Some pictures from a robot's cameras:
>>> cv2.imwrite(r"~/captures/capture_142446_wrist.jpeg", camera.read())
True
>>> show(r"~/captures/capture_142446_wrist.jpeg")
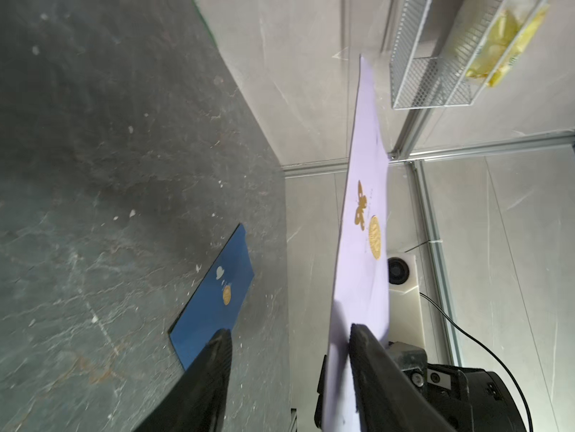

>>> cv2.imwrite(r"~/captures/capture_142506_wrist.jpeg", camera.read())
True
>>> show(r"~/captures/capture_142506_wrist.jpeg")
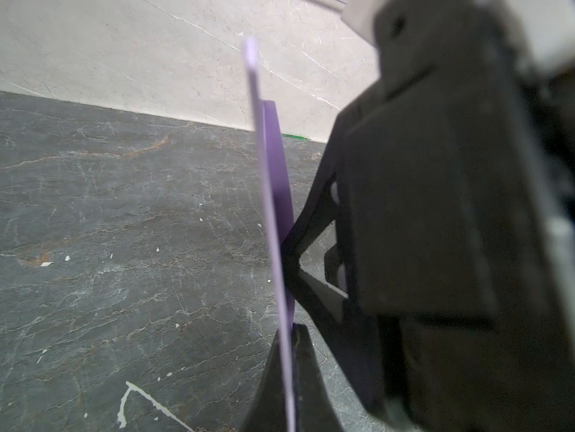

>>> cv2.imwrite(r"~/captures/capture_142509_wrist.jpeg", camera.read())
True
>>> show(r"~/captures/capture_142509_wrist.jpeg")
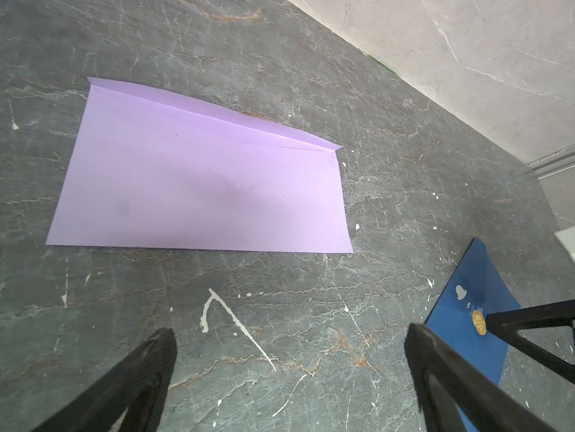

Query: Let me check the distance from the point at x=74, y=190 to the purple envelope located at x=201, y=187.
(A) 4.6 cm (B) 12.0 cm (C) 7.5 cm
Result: C
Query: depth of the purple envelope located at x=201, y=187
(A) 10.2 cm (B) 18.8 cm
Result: B
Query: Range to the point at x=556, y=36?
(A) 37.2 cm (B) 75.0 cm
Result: A
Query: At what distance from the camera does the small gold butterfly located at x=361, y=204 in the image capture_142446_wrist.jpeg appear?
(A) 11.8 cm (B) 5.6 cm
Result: A
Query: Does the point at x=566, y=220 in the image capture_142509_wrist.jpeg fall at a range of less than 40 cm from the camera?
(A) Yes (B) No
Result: B
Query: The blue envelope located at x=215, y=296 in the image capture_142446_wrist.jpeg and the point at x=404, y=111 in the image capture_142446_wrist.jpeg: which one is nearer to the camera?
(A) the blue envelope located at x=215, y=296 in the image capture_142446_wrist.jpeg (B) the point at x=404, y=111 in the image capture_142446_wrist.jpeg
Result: A
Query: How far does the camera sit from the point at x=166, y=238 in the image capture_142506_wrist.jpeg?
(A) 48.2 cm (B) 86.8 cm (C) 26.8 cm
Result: C
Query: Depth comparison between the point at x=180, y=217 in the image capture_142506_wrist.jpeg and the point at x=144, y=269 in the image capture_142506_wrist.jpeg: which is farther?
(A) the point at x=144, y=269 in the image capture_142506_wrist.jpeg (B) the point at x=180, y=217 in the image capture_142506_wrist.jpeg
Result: B
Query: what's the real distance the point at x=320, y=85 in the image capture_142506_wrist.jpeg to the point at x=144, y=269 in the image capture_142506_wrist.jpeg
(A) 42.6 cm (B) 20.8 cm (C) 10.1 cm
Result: A
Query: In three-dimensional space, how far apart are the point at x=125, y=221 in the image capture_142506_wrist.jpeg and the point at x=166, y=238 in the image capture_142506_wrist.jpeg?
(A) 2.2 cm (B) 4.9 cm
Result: B
